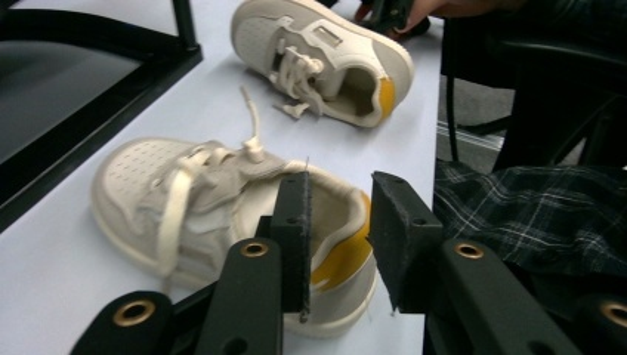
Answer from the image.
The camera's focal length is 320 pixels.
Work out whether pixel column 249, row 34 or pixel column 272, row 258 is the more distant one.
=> Pixel column 249, row 34.
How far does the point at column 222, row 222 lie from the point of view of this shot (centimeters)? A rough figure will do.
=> 13 cm.
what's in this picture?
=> Two light beige lace-up shoes with yellow heel linings on a white table, with a black gripper in the foreground and part of a person at the right.
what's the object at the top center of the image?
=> It's a light-colored lace-up sneaker tipped partly on its side.
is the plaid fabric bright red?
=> No, it's dark with light lines.
